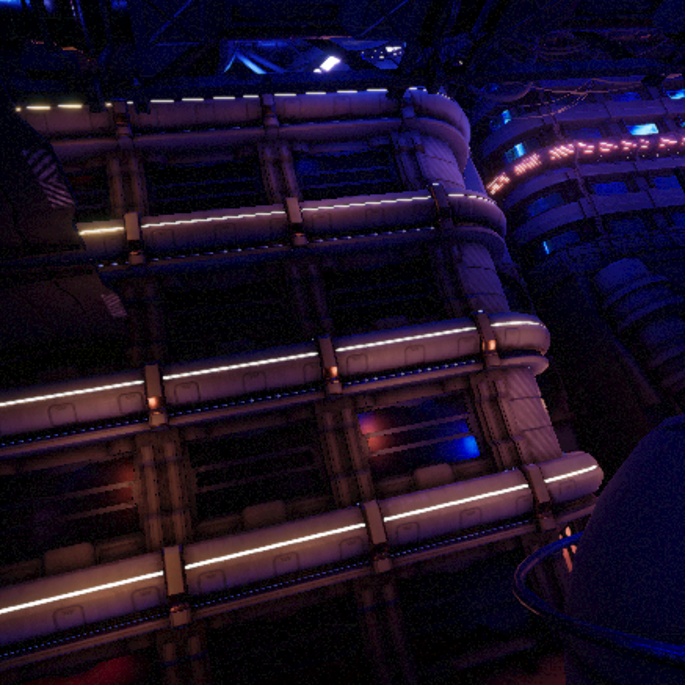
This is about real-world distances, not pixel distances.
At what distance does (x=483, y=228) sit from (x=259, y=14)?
43.1ft

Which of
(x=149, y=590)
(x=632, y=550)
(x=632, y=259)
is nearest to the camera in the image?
(x=632, y=550)

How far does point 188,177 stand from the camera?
16.6 meters

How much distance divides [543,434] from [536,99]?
30.4 m

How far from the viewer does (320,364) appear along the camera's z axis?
14148 mm

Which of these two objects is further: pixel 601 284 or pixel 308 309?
pixel 601 284

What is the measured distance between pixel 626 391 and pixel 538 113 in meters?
22.1

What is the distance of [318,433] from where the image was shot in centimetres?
1448

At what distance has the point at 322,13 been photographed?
21.0ft

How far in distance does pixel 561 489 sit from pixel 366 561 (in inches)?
233

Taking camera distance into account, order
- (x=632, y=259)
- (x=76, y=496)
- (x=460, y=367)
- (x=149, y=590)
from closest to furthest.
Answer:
(x=149, y=590) → (x=76, y=496) → (x=460, y=367) → (x=632, y=259)

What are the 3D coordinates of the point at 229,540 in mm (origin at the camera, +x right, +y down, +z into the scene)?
(-2849, 4880, 12310)

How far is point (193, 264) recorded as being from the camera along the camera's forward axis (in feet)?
48.3

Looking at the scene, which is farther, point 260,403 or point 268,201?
point 268,201

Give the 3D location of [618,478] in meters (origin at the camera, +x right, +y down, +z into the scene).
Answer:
(2.91, 1.45, 5.67)

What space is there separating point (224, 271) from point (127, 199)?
12.8 ft

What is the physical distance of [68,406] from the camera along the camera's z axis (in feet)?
40.2

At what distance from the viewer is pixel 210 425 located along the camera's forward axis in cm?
1402

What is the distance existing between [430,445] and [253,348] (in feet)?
20.0

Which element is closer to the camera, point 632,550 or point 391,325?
point 632,550

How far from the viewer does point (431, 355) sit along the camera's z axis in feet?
49.9

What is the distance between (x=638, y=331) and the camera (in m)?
24.6

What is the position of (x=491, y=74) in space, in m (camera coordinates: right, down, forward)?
(2.31, -4.25, 8.09)
